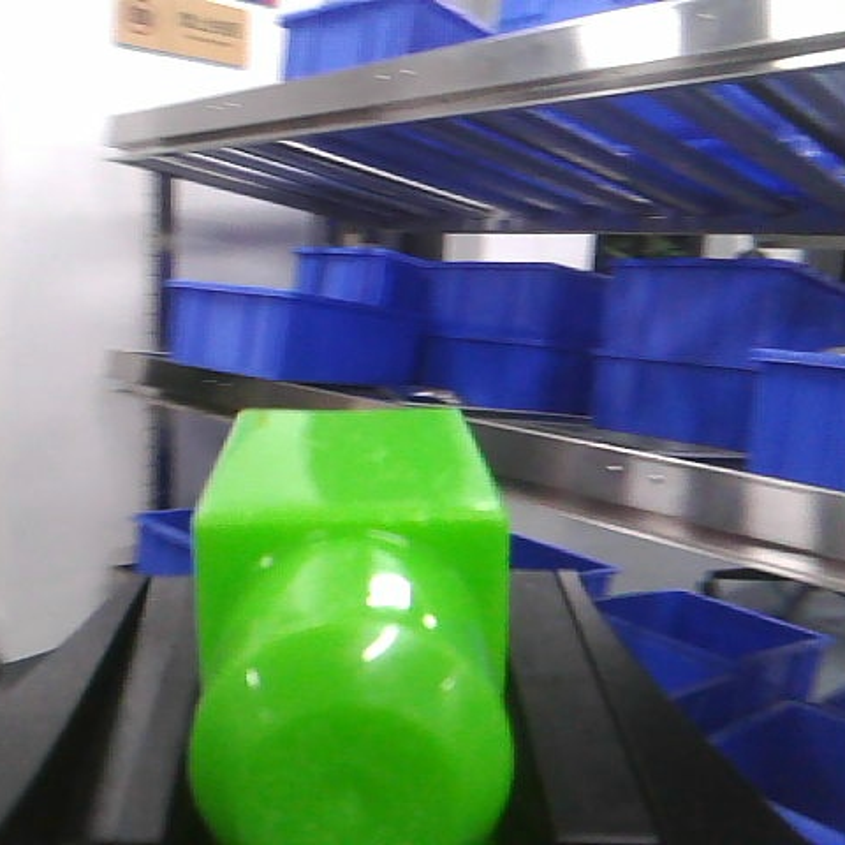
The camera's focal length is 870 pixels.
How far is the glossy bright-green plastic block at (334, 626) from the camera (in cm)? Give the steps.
Real span ≈ 3.2 cm
Opposite edges: (198, 626), (507, 626)
Apparent span = 507 − 198 = 309 px
Depth = focal length × real span / apparent span = 870 × 3.2 / 309 = 9.0 cm
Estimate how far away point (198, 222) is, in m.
2.470
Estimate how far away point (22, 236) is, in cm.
225.6
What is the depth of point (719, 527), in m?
1.048
